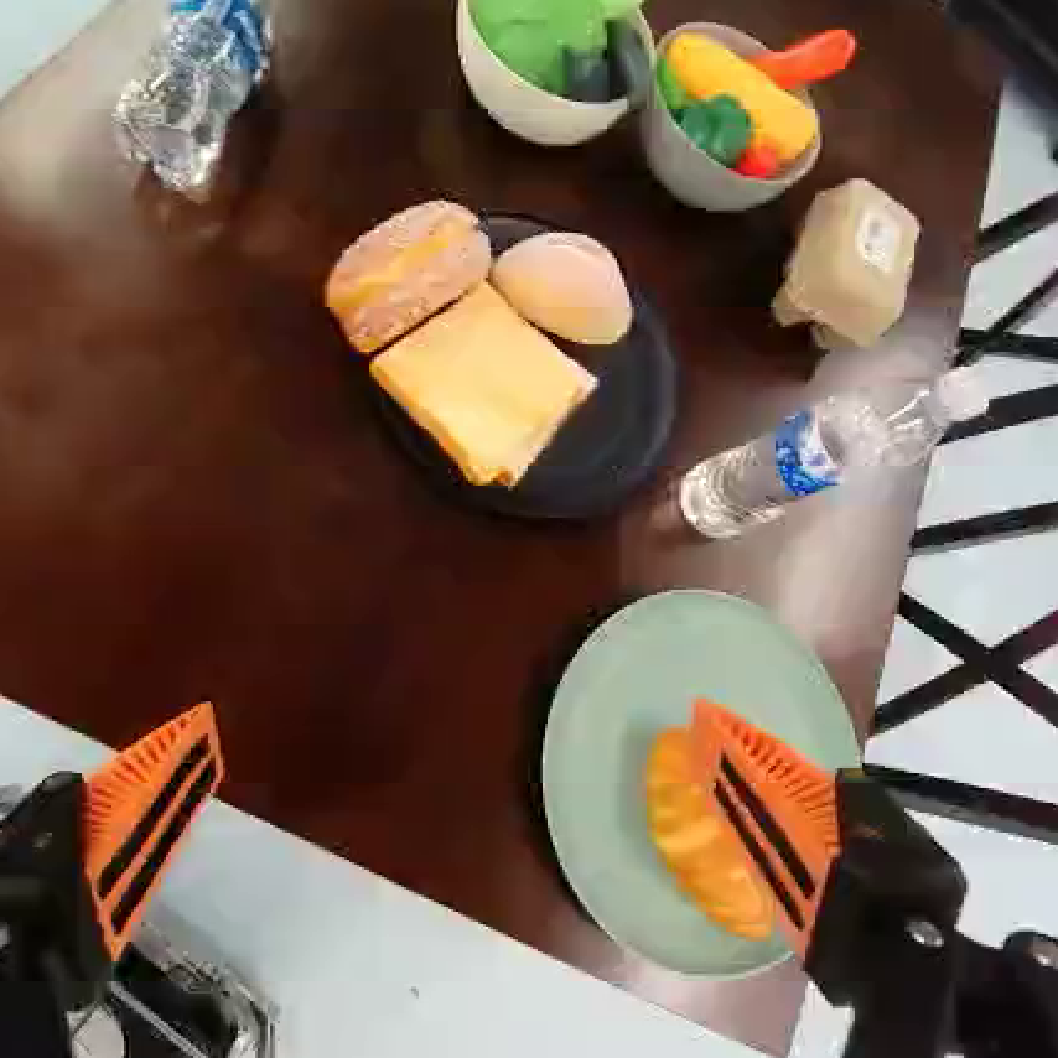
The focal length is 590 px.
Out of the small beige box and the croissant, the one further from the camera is the small beige box.
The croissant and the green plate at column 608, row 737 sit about 8 cm from each other.
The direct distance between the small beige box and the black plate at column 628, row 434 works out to 24 cm.
